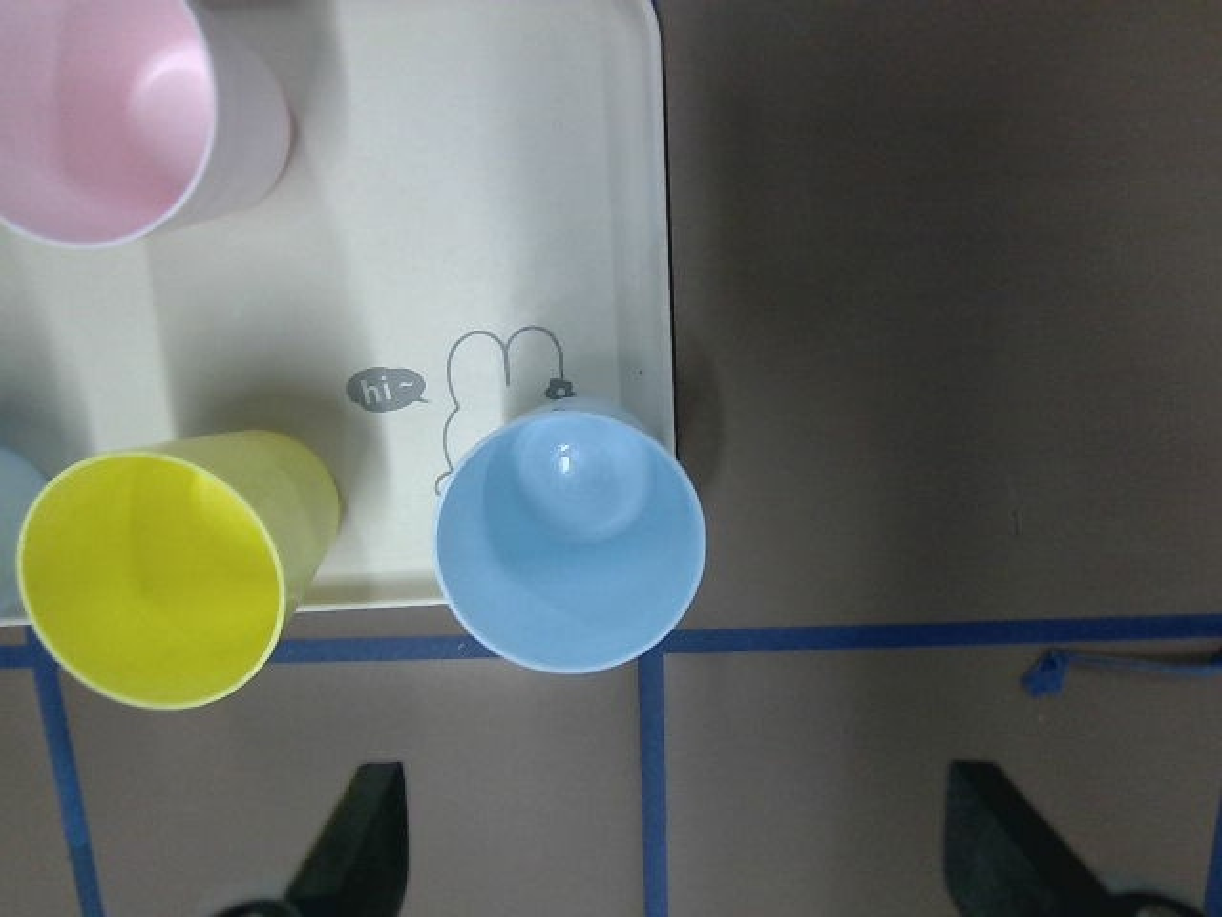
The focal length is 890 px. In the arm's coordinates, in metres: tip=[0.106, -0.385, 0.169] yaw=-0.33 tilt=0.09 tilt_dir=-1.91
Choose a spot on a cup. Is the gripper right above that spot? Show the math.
Cup: at (167, 558)
Where the gripper would land: (659, 579)
Gap right in the picture ≈ -0.165 m
Gap up in the picture ≈ 0.000 m
Picture right, in the arm's axes = (cos(yaw), sin(yaw)) = (cos(-0.33), sin(-0.33)) = (0.946, -0.324)
Picture up, in the arm's axes = (-sin(yaw), cos(yaw)) = (0.324, 0.946)
Move = gap right * picture right + gap up * picture up = -0.165 * (0.946, -0.324) + 0.000 * (0.324, 0.946) = (-0.156, 0.053) m
Target = tip + move = (0.106, -0.385) + (-0.156, 0.053) = (-0.050, -0.332) m
Length of the move = sqrt((-0.156)^2 + 0.053^2) = 0.165 m
Lined up (within 0.02 m)? 0.165 >= 0.02, so no
